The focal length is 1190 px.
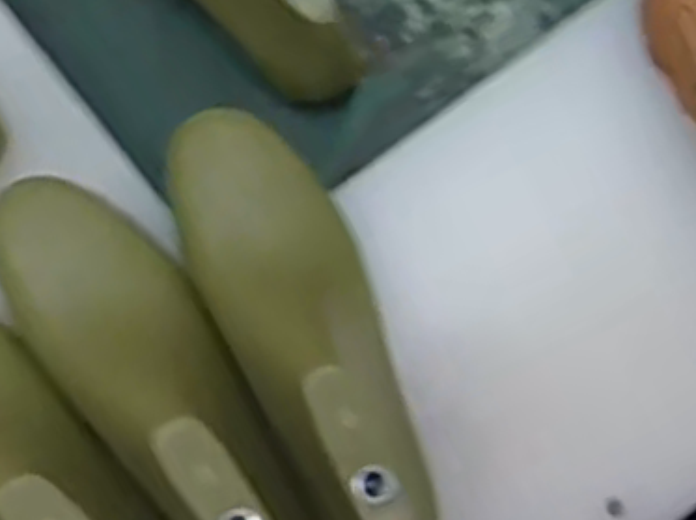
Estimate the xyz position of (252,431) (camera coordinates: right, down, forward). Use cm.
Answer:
(-4.6, 8.4, 57.5)

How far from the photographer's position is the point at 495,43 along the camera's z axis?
716 millimetres

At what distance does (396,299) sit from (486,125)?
11.7 cm

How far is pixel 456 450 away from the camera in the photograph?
0.618 m

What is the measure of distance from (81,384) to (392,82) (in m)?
0.271

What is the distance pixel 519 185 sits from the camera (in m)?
0.681

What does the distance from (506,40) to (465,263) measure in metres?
0.142

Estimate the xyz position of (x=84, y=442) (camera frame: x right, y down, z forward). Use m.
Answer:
(-0.125, 0.087, 0.560)

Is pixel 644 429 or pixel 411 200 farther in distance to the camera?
pixel 411 200

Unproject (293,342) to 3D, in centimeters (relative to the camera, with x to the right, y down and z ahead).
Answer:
(-2.5, 3.7, 54.0)

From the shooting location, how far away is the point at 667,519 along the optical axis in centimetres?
58.4

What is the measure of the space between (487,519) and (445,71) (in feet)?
0.890

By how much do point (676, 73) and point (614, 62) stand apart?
4.9 cm

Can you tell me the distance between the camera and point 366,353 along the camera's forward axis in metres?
0.563

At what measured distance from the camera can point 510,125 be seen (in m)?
0.698

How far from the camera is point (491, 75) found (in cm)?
71.3

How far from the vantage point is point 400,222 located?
0.692 metres

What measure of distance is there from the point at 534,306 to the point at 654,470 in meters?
0.110

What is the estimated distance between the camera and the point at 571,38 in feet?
2.307
